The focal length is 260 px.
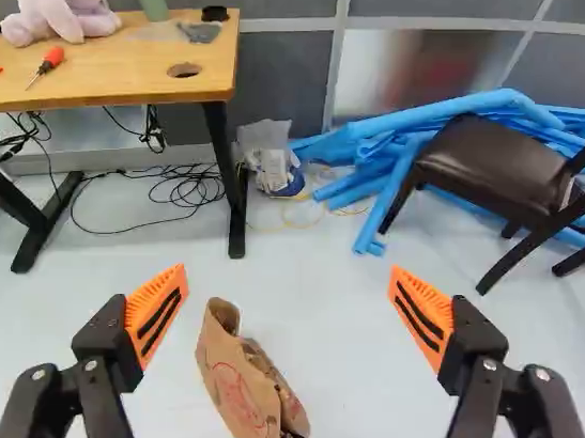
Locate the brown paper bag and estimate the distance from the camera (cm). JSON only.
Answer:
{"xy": [247, 390], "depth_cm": 57.5}

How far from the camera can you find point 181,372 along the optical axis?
2.675 ft

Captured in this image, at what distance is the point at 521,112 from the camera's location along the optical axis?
1.055 m

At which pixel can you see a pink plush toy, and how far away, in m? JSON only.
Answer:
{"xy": [62, 3], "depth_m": 0.591}

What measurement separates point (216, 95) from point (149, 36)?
14.97 inches

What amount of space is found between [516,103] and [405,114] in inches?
18.13

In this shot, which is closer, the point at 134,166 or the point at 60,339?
the point at 60,339

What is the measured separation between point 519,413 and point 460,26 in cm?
140.9

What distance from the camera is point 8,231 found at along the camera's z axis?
111.7 centimetres

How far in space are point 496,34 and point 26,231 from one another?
225.3cm

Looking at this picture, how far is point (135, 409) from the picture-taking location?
2.460ft

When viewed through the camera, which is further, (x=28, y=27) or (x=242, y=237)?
(x=242, y=237)

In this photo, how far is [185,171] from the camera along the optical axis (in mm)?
1388

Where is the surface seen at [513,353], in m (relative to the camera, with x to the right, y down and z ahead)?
(0.770, 0.467, 0.883)

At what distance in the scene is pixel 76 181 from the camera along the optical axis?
129.4cm

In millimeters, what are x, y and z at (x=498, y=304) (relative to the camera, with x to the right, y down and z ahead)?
(793, 332, 985)

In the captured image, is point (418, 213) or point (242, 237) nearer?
point (242, 237)

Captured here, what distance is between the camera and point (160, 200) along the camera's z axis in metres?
1.264

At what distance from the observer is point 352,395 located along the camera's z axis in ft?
2.599

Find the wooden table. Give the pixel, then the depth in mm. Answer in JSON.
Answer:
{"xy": [140, 72], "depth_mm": 563}
